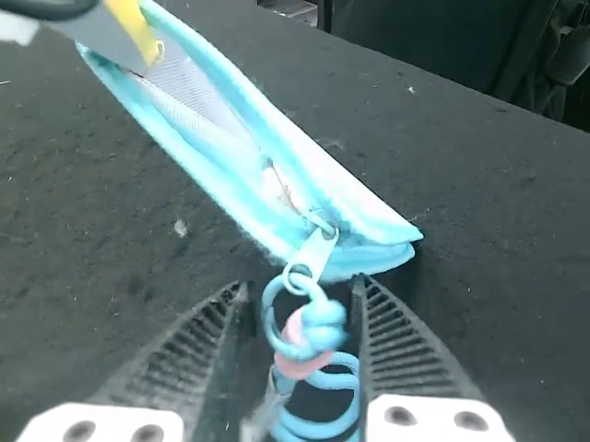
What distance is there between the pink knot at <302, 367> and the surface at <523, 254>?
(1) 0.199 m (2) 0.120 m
(1)

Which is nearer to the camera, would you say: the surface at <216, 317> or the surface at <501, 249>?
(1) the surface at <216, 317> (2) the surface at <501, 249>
(1)

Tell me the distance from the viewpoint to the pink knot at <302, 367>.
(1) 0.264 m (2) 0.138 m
(2)

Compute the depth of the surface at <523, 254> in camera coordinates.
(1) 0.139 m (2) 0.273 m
(2)

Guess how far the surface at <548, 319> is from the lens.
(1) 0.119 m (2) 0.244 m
(2)

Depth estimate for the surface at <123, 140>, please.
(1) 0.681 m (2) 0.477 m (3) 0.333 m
(3)

